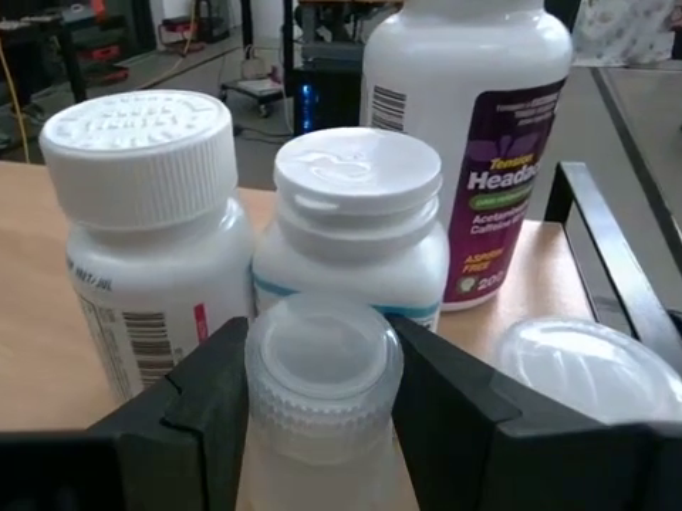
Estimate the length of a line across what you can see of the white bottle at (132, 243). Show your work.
Real size ≈ 4.4 cm
Opposite edges: (69, 258), (246, 219)
Size in the image = √((246 - 69)² + (258 - 219)²) = 181 px
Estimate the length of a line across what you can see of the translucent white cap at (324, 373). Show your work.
Real size ≈ 3.3 cm
Opposite edges: (324, 295), (324, 463)
Size in the image = 463 - 295 = 168 px
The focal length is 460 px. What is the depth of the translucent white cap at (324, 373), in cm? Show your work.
Distance = focal length · real size / size in the image = 460 · 3.3 / 168 = 9.0 cm
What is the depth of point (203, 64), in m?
3.95
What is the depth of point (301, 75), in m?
2.46
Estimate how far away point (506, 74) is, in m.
0.13
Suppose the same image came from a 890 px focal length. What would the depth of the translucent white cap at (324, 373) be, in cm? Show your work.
Distance = focal length · real size / size in the image = 890 · 3.3 / 168 = 17.5 cm
